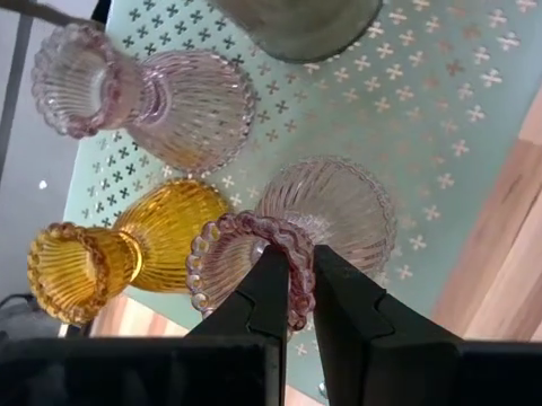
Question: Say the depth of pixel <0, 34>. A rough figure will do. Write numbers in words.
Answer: One thousand five hundred thirty-six millimetres.

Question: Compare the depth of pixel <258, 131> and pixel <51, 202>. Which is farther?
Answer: Pixel <51, 202>.

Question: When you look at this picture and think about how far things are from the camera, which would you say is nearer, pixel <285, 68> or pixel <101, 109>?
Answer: Pixel <101, 109>.

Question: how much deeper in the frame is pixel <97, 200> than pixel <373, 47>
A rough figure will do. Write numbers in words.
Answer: Fifty-seven millimetres.

